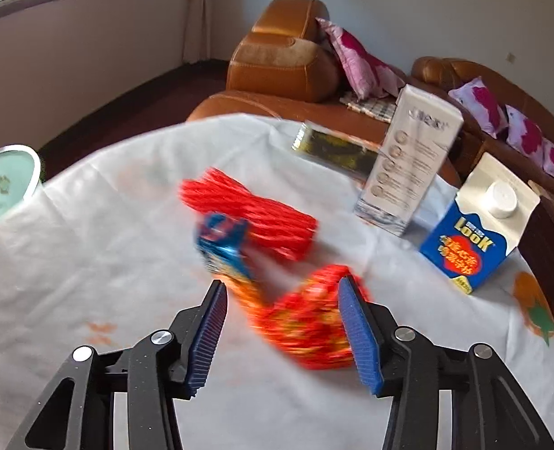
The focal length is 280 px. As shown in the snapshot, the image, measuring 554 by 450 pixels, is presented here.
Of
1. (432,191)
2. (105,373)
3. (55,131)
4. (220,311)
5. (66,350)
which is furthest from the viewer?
(55,131)

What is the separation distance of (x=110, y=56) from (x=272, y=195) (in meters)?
1.754

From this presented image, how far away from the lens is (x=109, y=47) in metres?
1.205

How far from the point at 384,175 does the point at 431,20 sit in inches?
101.41

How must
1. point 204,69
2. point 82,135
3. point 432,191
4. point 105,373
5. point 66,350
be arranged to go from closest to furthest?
point 105,373 < point 66,350 < point 432,191 < point 82,135 < point 204,69

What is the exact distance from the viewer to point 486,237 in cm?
18.6

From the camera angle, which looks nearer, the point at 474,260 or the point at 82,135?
the point at 474,260

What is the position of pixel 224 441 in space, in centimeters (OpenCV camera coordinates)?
(-2.9, 11.9, 11.6)

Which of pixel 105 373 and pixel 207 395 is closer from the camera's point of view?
pixel 105 373

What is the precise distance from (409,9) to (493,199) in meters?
2.543

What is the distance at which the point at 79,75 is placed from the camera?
1.083 metres

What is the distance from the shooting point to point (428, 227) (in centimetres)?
26.8

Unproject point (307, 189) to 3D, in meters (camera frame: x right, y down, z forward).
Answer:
(0.030, -0.034, 0.271)

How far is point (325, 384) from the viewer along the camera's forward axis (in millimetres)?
149

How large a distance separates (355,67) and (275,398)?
1.383 m

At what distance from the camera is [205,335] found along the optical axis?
84mm

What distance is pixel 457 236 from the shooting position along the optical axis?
20.9 centimetres

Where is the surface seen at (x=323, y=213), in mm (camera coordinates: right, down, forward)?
(43, -10, 255)

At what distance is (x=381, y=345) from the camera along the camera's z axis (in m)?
0.071

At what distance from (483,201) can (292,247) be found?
6.39 inches

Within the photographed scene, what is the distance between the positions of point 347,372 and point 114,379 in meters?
0.140

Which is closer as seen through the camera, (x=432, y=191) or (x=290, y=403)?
(x=290, y=403)

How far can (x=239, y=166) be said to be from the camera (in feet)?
0.902
